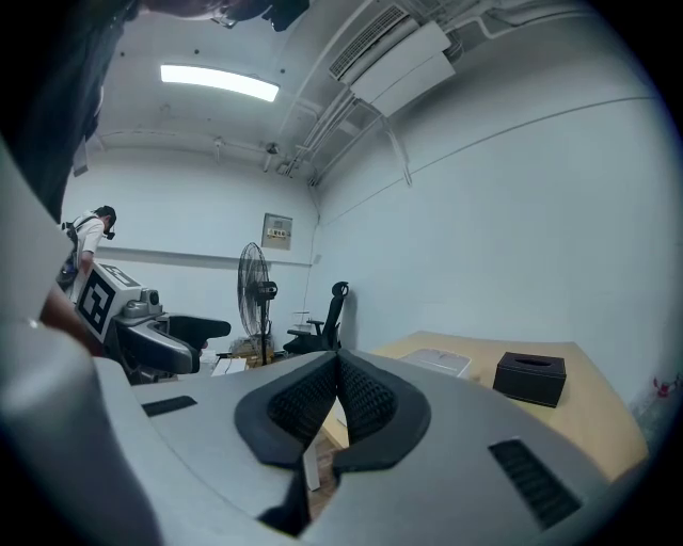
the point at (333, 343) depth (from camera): 62 inches
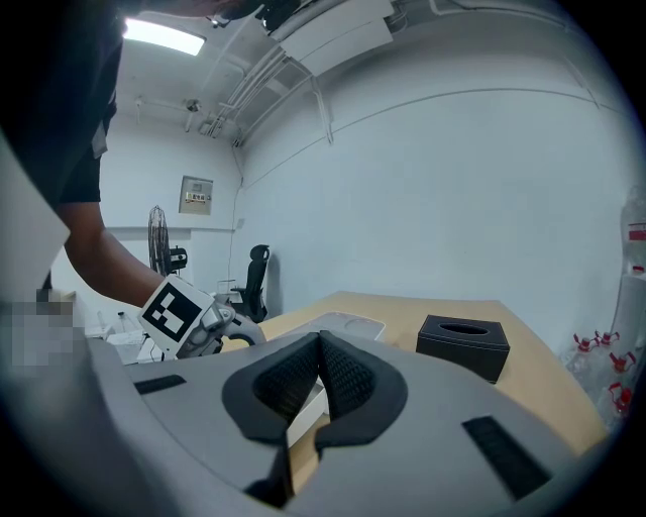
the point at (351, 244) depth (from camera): 44 inches
